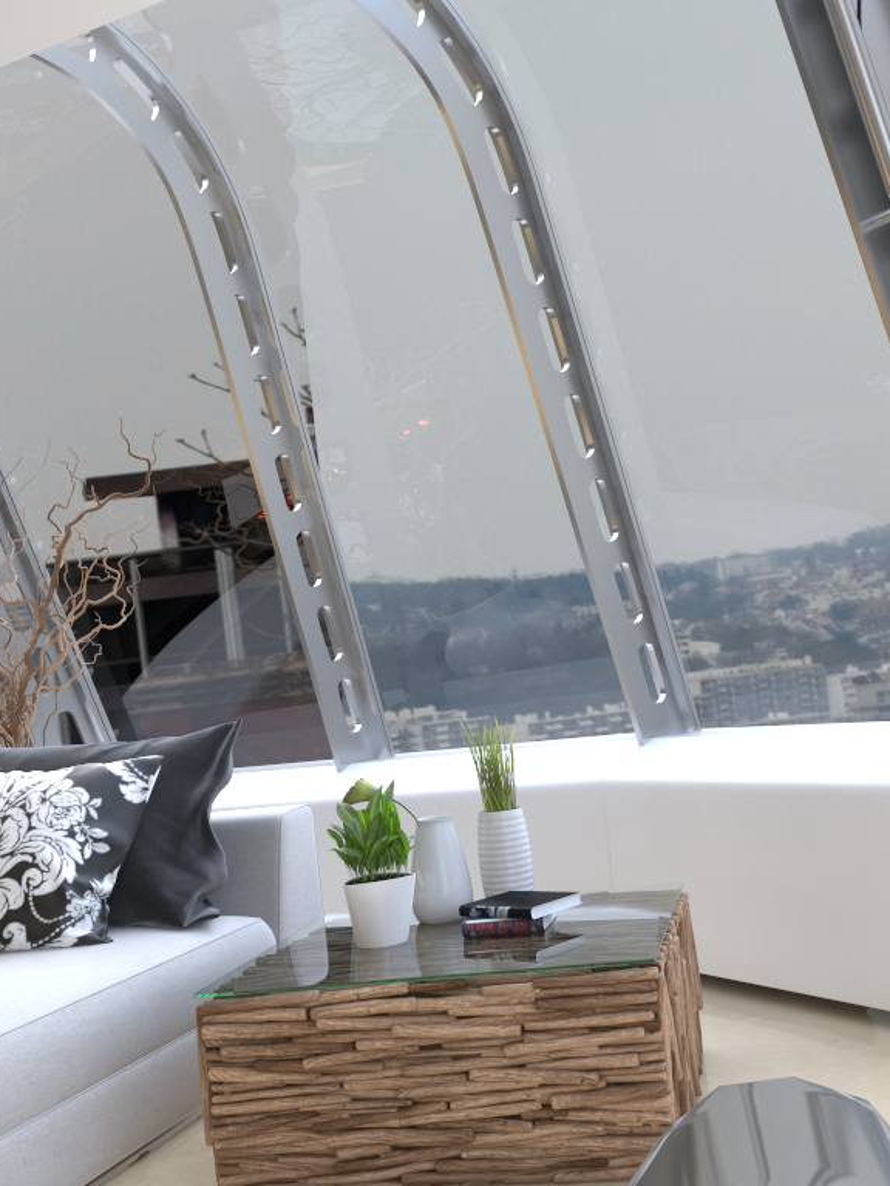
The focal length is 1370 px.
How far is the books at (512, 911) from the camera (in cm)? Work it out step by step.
Edges: (459, 910), (580, 903)
Real size ~ 27.9 cm
Apparent size = sqrt((580 - 459)**2 + (910 - 903)**2) = 121 px
Distance from the camera = focal length * real size / apparent size = 1370 * 27.9 / 121 = 315.9 cm
